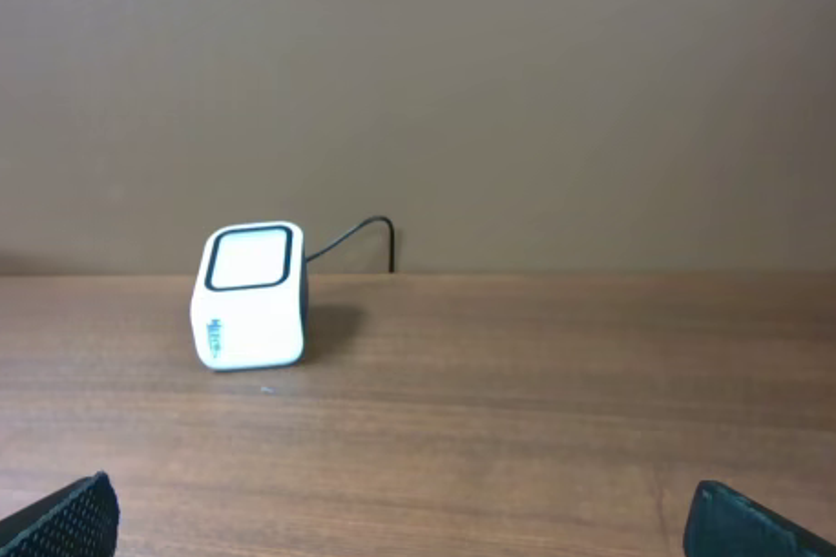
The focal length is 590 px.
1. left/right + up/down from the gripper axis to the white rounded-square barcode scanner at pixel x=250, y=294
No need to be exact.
Move the gripper 13 centimetres to the left and 13 centimetres down.
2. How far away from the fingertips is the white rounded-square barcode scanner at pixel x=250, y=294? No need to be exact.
Distance is 41 centimetres.
